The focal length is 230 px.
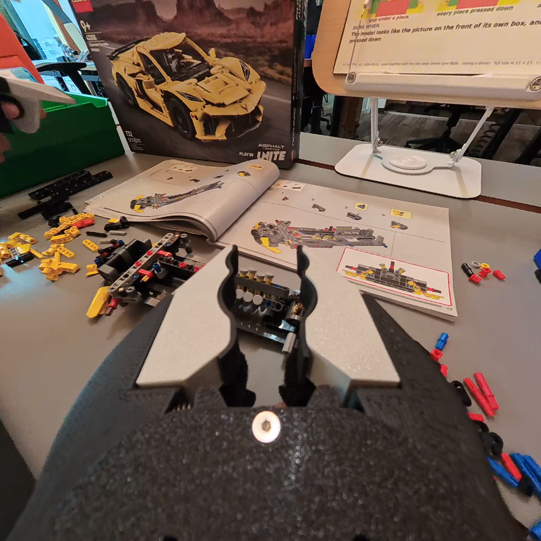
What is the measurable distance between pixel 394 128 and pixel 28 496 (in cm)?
347.7

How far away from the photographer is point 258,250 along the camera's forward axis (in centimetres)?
27.2

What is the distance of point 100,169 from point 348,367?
0.60 meters

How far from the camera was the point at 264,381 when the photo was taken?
173mm

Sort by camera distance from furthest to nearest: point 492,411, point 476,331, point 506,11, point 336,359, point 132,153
point 132,153 > point 506,11 > point 476,331 > point 492,411 > point 336,359

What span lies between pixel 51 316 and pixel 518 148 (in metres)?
3.32

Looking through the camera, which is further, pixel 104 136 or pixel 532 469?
pixel 104 136

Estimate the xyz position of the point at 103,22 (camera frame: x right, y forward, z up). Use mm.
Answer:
(-272, 370, 405)

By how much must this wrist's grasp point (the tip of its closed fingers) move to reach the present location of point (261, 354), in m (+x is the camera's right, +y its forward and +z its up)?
(-0.007, 0.036, -0.085)

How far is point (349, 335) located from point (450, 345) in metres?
0.17

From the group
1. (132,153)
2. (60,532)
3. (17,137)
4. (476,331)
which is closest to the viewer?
(60,532)

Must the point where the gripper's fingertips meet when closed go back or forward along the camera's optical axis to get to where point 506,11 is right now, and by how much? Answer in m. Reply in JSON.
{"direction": "forward", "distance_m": 0.080}

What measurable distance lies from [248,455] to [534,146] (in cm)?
212.2

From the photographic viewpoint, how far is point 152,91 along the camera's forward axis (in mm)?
417

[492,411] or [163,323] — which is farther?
[492,411]

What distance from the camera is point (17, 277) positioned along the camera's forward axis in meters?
0.26

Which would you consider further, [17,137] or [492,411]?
[17,137]

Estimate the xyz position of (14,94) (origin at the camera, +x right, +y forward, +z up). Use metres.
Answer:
(-0.309, 0.274, 0.212)

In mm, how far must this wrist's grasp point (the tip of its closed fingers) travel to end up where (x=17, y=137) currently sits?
519

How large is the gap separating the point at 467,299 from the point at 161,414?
269 millimetres

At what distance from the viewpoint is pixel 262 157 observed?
43.2 centimetres

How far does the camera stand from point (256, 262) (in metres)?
0.26

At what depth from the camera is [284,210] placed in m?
0.33

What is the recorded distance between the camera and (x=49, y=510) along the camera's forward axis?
4.2cm

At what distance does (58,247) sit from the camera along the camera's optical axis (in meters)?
0.29

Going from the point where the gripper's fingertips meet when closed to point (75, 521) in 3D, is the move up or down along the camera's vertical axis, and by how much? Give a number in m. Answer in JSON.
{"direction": "down", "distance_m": 0.057}

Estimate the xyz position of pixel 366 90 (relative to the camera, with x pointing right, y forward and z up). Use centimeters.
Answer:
(13.2, 31.2, 24.7)
